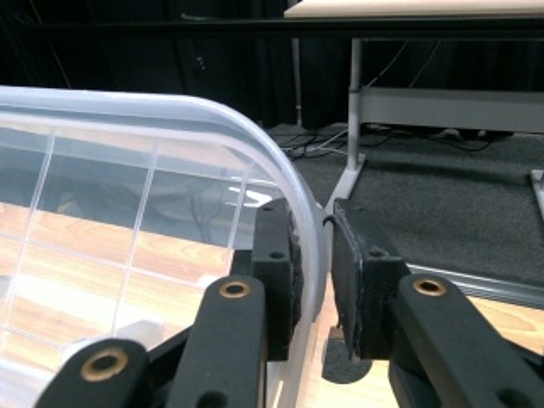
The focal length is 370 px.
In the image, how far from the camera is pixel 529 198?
139.9 centimetres

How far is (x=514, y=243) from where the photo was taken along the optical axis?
4.030 ft

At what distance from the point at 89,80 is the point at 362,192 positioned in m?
1.13

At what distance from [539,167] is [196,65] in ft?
4.90

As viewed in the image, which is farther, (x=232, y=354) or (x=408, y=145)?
(x=408, y=145)

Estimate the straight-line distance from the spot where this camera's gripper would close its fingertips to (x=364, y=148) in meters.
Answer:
1.79

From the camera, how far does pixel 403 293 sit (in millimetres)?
68

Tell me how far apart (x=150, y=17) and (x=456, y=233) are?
134.9cm

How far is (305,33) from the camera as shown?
892mm

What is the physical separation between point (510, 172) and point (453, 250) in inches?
23.04

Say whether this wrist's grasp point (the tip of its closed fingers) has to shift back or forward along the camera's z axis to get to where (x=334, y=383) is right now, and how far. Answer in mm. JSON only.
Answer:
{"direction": "forward", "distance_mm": 153}

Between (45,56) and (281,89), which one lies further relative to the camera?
(281,89)

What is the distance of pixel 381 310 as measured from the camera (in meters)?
0.08

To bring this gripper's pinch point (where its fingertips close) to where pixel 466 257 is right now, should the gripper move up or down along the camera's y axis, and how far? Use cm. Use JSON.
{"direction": "down", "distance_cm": 17.0}

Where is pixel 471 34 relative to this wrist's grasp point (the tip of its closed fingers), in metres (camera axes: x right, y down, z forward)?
(0.429, -0.382, 0.687)

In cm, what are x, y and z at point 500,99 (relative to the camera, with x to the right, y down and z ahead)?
(82.9, -37.9, 130.9)

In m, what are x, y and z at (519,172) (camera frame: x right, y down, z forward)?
(1.053, -0.134, 1.534)

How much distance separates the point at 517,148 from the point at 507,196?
40.1 cm

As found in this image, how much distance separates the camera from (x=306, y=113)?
2028mm

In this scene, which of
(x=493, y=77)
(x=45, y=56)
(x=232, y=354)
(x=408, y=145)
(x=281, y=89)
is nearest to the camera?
(x=232, y=354)

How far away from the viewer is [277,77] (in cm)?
195.6

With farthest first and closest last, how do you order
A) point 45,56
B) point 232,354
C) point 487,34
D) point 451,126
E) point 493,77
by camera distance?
point 493,77 > point 451,126 > point 45,56 > point 487,34 > point 232,354

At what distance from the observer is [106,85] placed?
4.515 feet

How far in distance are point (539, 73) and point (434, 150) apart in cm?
50.8

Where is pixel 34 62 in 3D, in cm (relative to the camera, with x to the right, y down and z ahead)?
(-75.1, -45.0, 118.1)

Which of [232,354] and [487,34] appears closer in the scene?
[232,354]

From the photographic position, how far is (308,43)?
5.907 feet
